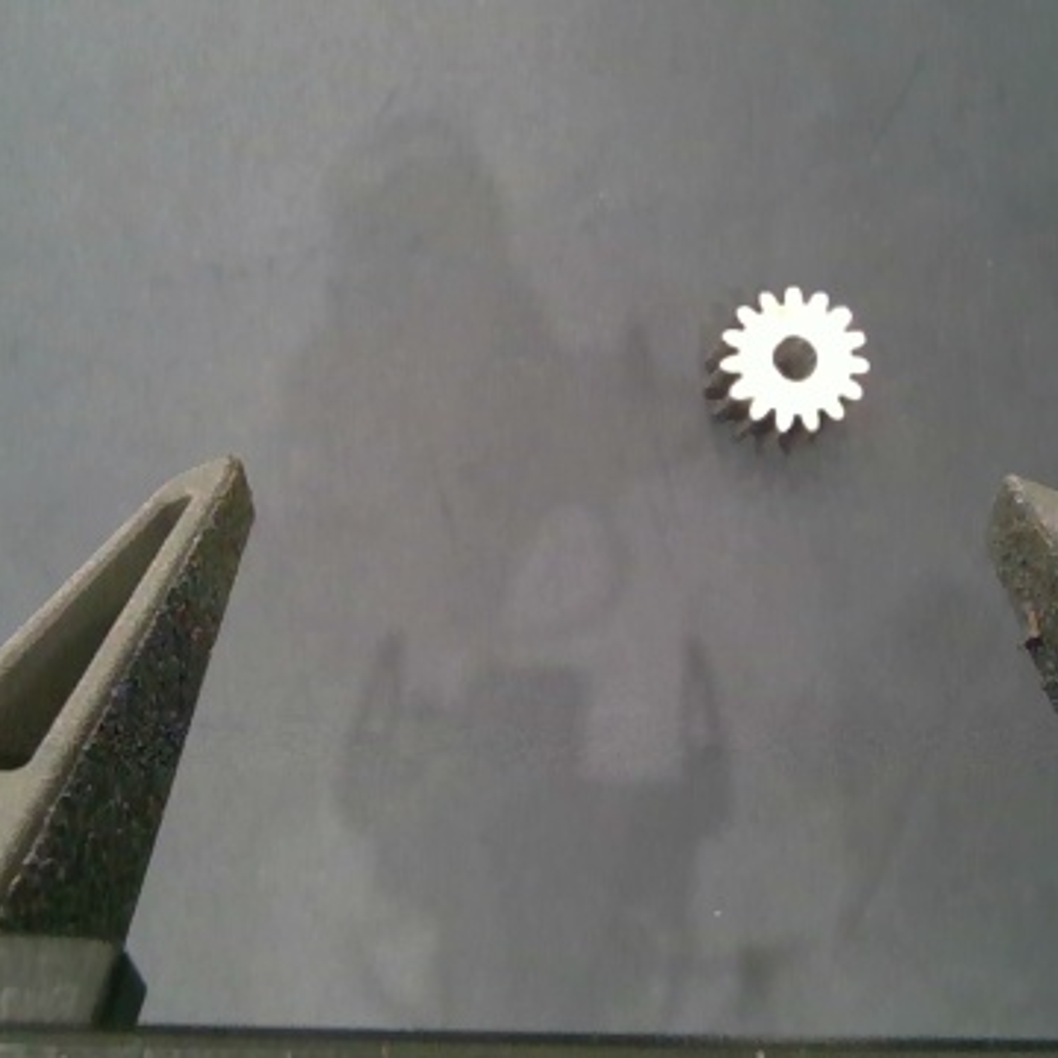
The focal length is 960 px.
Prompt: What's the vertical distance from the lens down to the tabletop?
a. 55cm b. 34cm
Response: b.

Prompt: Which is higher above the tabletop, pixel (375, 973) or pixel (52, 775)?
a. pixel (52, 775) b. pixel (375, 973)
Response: a.

